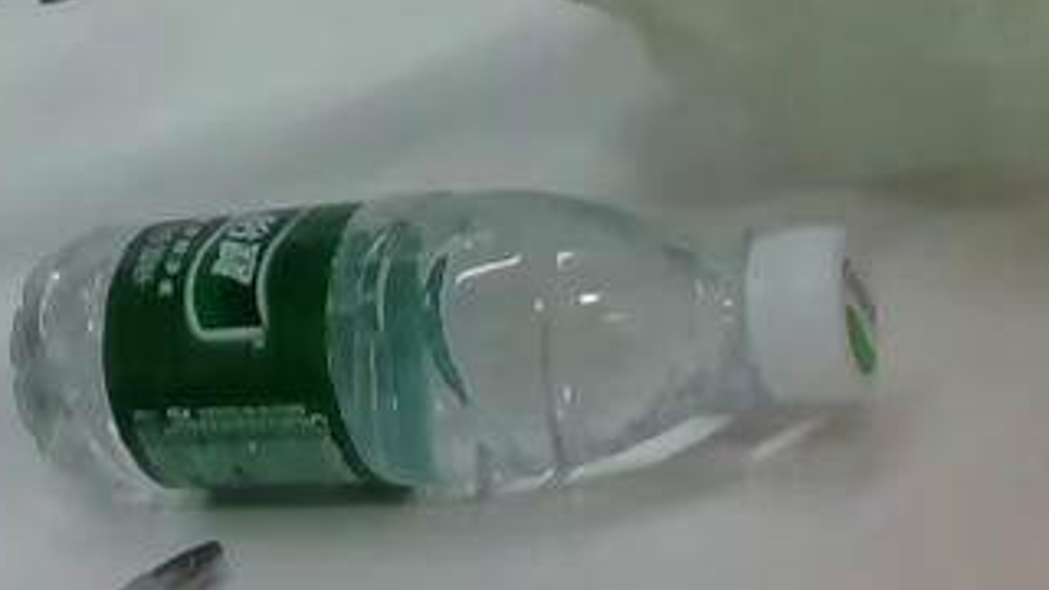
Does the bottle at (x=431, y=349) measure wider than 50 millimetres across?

yes

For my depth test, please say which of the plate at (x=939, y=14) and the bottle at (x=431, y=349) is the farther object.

the plate

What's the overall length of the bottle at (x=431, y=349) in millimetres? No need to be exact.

181 millimetres

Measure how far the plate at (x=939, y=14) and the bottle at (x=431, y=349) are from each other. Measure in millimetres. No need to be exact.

222 millimetres

